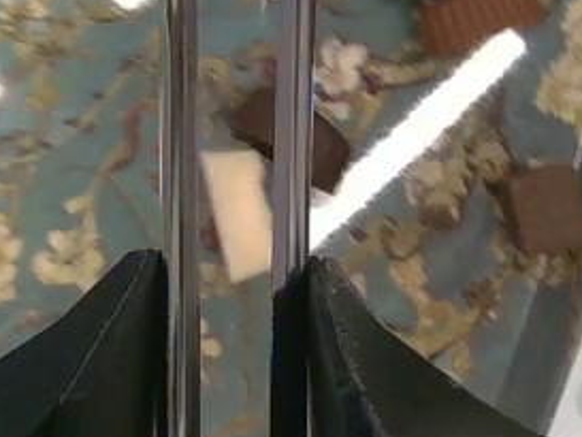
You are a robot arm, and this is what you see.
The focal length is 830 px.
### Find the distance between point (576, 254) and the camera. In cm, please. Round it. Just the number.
25

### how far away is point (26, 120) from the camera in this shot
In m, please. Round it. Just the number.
0.24

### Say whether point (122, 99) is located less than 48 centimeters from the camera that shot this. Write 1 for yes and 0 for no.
1

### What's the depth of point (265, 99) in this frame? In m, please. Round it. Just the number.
0.24

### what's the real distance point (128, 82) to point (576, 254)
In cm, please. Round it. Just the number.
14

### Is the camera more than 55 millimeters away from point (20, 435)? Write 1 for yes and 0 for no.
1

